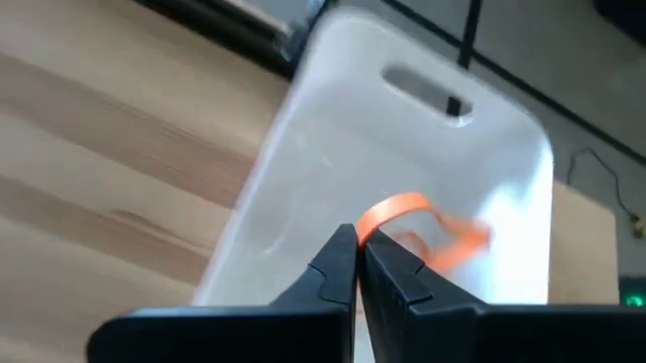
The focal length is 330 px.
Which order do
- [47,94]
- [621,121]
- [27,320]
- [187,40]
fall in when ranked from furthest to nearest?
[621,121] > [187,40] > [47,94] > [27,320]

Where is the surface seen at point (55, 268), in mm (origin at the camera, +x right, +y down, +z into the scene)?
(-128, 40, 150)

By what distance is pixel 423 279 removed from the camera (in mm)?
68

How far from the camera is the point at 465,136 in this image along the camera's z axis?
19.8 cm

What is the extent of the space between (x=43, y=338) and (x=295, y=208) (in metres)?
0.129

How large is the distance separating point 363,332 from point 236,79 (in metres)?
0.172

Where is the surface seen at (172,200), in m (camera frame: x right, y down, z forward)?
(-0.085, 0.010, 0.177)

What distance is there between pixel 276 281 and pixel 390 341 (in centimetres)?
12.1

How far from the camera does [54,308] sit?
14.6cm

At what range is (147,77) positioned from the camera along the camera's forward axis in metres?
0.192

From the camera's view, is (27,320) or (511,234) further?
(511,234)

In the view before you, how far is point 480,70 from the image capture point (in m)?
1.669

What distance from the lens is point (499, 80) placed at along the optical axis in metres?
1.700

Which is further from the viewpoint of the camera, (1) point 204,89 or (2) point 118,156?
(1) point 204,89

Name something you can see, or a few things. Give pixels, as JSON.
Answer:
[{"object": "orange band", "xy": [405, 211]}]

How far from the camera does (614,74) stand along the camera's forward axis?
2169mm

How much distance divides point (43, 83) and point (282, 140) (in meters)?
0.129

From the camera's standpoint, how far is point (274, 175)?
0.650ft
